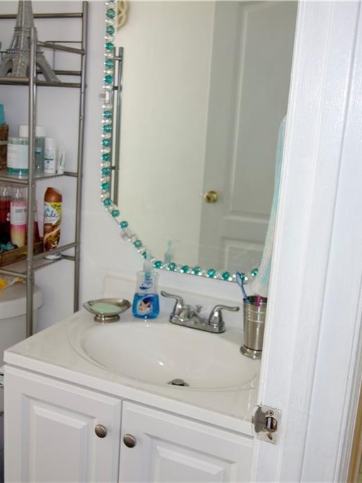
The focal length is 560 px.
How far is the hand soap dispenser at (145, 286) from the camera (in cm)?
153.8
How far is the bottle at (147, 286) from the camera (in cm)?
153.8
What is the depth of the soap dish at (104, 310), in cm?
151.7
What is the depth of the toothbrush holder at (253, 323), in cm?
133.5
